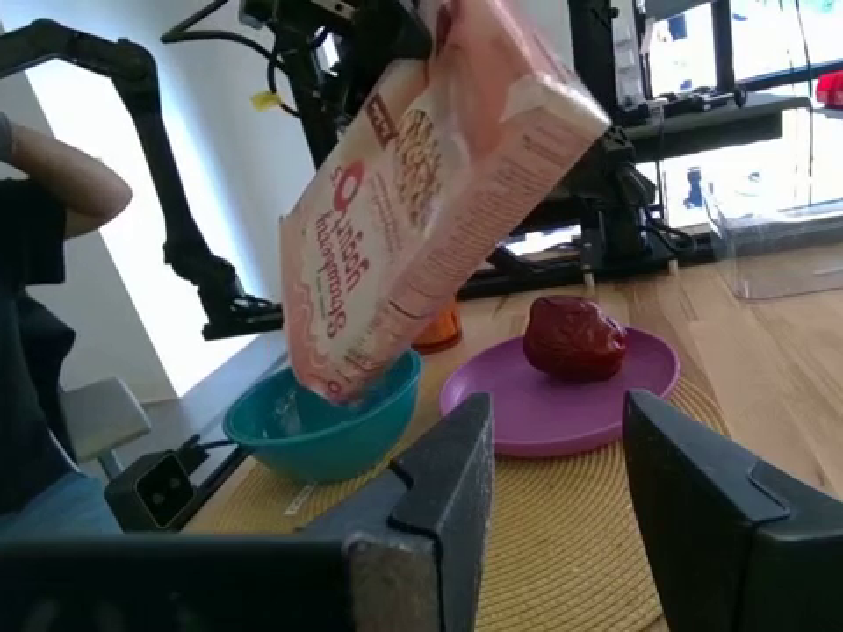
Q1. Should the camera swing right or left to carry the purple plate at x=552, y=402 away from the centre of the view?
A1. Left.

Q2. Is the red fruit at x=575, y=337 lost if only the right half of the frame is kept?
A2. No.

